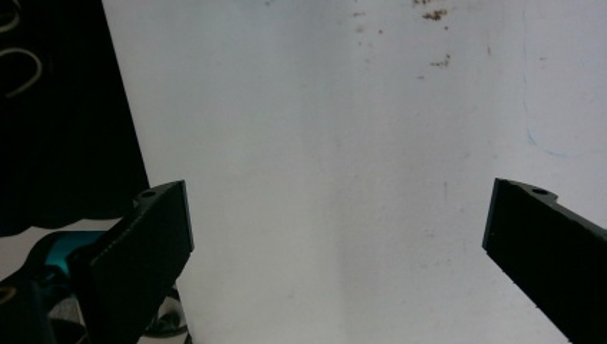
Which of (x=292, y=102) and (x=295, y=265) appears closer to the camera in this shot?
(x=292, y=102)

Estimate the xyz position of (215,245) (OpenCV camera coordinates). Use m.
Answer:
(-0.075, 0.063, 0.265)

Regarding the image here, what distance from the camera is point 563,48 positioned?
222 mm

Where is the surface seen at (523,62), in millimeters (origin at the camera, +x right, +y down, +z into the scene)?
(161, -80, 225)

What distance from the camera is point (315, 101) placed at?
236mm

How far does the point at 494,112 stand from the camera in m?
0.233

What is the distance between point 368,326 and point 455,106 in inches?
7.84

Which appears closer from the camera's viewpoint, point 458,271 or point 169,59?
point 169,59

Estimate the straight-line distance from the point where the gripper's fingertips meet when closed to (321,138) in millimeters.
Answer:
134

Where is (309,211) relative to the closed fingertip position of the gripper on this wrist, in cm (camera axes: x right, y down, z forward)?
(-0.3, 2.6, 14.2)

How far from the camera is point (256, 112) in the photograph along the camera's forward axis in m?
0.240

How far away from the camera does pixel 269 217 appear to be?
25.7 centimetres

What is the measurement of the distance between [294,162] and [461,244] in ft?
0.505

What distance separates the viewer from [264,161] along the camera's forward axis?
24.7cm

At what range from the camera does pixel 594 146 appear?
236mm

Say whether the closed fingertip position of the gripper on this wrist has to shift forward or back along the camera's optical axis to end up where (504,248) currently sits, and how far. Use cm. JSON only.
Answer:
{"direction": "back", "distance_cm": 2.2}

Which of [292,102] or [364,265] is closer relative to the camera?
[292,102]

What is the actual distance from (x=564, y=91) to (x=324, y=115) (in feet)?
0.585

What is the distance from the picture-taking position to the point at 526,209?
8.2cm

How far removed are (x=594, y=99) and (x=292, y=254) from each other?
0.258 m

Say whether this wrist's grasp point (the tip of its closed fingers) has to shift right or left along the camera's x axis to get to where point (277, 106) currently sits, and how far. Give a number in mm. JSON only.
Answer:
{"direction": "left", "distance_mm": 29}

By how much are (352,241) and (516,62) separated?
7.17 inches

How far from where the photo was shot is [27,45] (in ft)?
1.031

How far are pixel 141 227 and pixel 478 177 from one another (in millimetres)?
246

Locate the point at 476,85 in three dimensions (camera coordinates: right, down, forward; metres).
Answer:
(0.128, -0.064, 0.230)
